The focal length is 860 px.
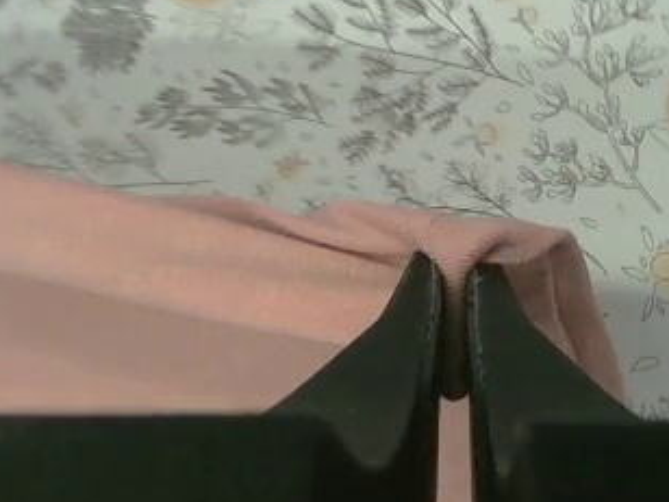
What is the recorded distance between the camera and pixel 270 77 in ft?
1.347

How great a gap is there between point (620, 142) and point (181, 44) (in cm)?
22.6

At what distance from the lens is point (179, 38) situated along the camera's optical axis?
0.436m

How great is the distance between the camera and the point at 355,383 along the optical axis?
90 millimetres

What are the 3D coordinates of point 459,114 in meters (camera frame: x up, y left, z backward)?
(0.060, -0.054, -0.366)

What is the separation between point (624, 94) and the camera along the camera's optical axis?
0.333 m

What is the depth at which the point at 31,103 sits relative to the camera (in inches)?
18.73

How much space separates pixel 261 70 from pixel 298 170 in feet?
0.177

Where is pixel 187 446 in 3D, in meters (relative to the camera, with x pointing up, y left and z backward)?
(-0.008, 0.006, -0.036)

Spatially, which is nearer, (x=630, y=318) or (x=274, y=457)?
(x=274, y=457)

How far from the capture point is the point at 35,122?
47.4 cm

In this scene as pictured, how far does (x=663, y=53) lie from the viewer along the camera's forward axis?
32.7 centimetres

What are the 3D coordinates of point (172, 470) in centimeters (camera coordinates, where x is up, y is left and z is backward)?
(-0.8, 0.6, -3.5)

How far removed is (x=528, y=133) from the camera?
0.351 m

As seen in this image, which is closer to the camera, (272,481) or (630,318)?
(272,481)

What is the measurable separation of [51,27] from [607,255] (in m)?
0.321

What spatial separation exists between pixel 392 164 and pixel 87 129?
172 millimetres

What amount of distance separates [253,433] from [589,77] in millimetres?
333

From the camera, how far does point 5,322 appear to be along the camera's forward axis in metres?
0.303

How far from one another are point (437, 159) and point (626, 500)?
1.126 ft
